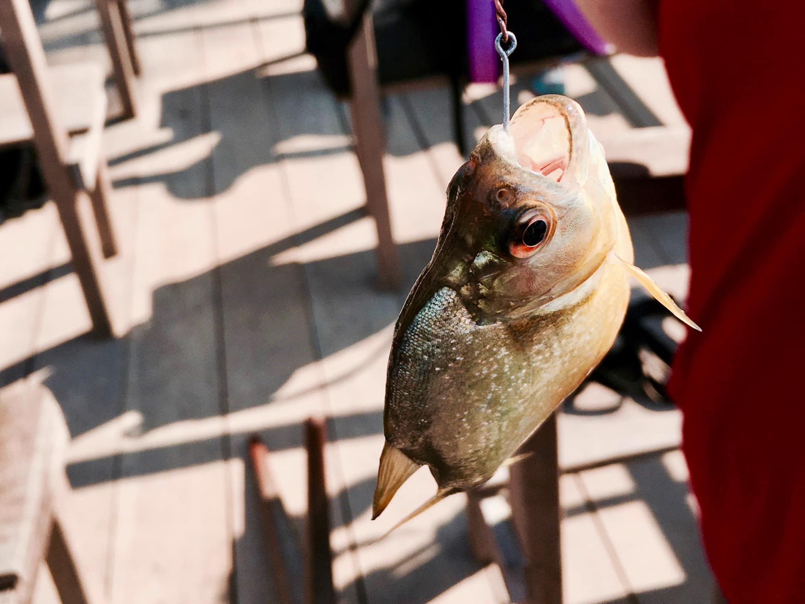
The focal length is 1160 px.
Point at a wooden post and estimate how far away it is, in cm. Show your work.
Position in the image: (371, 144)
Edge pixels: (364, 16), (388, 287)
Apparent span = √((388 − 364)² + (287 − 16)²) = 272 px
Actual span ≈ 34.5 cm
Distance = focal length × actual span ÷ apparent span = 1160 × 34.5 ÷ 272 = 147.1 cm
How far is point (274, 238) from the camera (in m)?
1.77
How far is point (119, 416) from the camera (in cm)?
143.7
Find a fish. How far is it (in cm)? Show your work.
Position in the image: (508, 301)
Edge pixels: (408, 517), (582, 111)
Apparent span = √((582 − 408)² + (517 − 111)²) = 442 px
Actual span ≈ 17.7 cm
Distance = focal length × actual span ÷ apparent span = 1160 × 17.7 ÷ 442 = 46.5 cm
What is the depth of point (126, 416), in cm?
143.6
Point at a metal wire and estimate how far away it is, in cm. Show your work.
Position in the image: (506, 72)
Edge pixels: (506, 31), (506, 133)
Apparent span = 133 − 31 = 102 px
Actual span ≈ 4.0 cm
Distance = focal length × actual span ÷ apparent span = 1160 × 4.0 ÷ 102 = 45.5 cm
